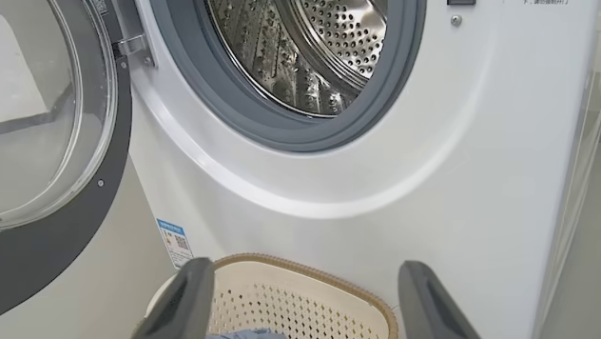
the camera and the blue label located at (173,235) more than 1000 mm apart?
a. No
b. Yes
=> a
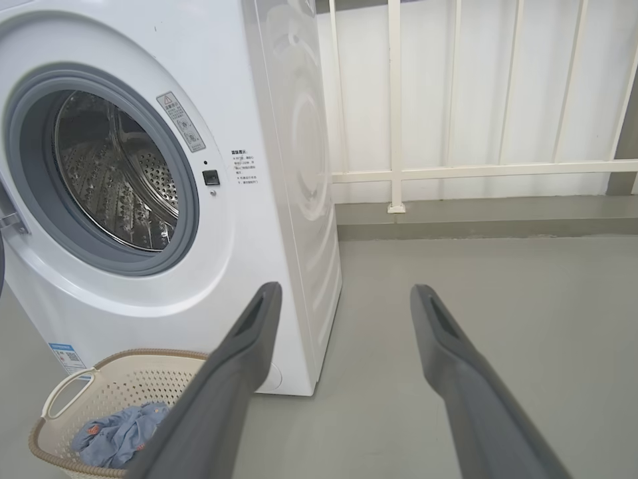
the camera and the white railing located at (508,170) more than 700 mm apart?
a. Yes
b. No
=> a
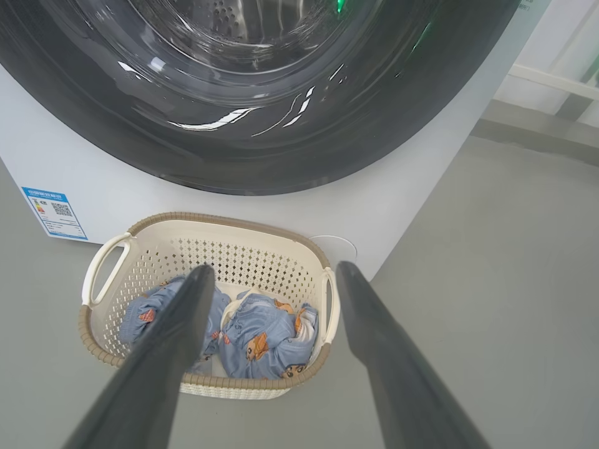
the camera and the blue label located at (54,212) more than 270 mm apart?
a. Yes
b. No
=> a
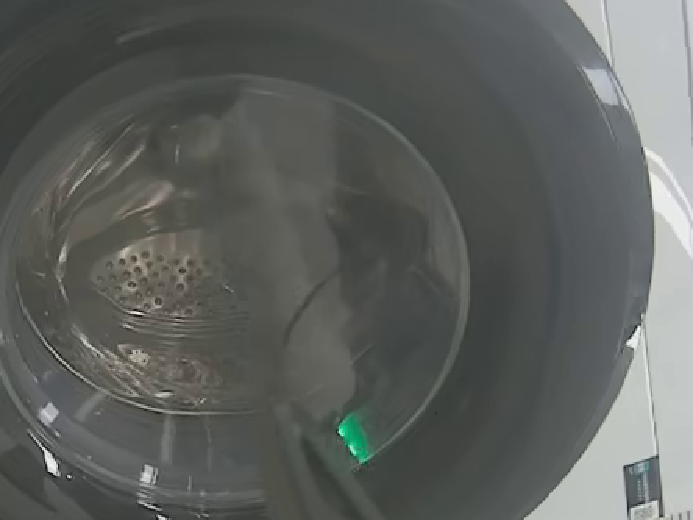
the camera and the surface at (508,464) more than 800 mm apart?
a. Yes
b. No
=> b
